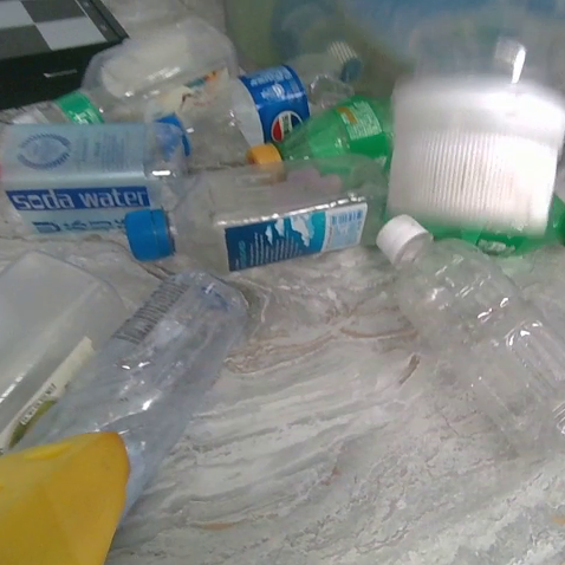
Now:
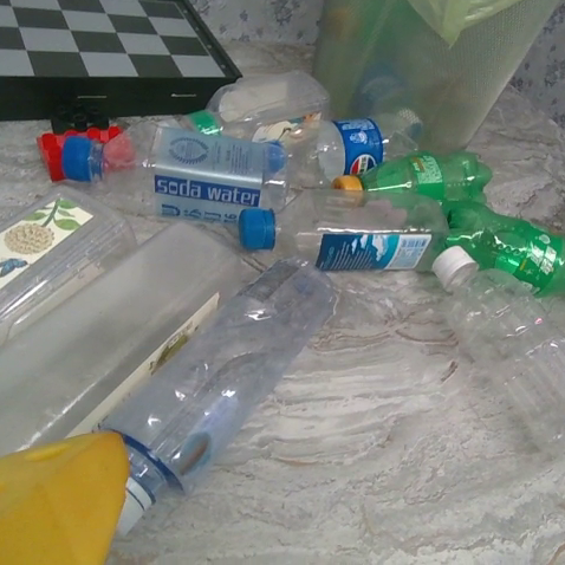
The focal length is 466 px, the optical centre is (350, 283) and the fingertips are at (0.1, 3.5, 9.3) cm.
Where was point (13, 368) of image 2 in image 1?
out of view
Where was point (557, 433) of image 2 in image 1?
[542, 431]
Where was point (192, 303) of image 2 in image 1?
[45, 362]
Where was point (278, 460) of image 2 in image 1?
[196, 527]
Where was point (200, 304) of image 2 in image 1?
[60, 358]
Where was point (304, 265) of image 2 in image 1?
[199, 278]
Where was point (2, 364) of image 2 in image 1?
out of view
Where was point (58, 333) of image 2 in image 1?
out of view
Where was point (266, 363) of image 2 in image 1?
[149, 423]
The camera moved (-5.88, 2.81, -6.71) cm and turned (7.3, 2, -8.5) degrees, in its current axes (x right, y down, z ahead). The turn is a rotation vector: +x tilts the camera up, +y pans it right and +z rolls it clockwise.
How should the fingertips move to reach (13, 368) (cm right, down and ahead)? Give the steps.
Same point in image 1: out of view, so can't triangulate
Depth by eye ~ 20.8 cm
Right of the camera ~ -15.3 cm
Down from the camera ~ 3.9 cm
Offset = (right, down, depth) - fingertips = (-15.3, 3.9, 20.8) - (0.1, 3.5, 9.3) = (-15.4, 0.4, 11.5) cm
Would closing now pinch that exact spot? no
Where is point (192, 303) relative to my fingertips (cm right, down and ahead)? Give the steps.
Same point in image 1: (45, 362)
Lens distortion: small
Without the rotation = (45, 362) rotated by (-7.3, -2, 8.5) degrees = (0, 377)
Shift in x = 0 - 192 = -192 px
Pixels from centre = 0 - 350 = -350 px
Depth = (focal length * move right - pixels from centre * move ahead) / shift = (466 * (-5.88) - (-350) * (-6.71)) / (-192) = (-2740.08 - 2348.5) / (-192) = -5088.58 / (-192) = 26.5 cm
Right of the camera = (x - centre x) * depth / focal length = (192 - 350) * 26.5 / 466 = -9.0 cm
Down from the camera = (y - centre y) * depth / focal length = (303 - 283) * 26.5 / 466 = 1.1 cm
Offset = (right, down, depth) - fingertips = (-9.0, 1.1, 26.5) - (0.1, 3.5, 9.3) = (-9.1, -2.4, 17.2) cm
Would closing now pinch that exact spot? no
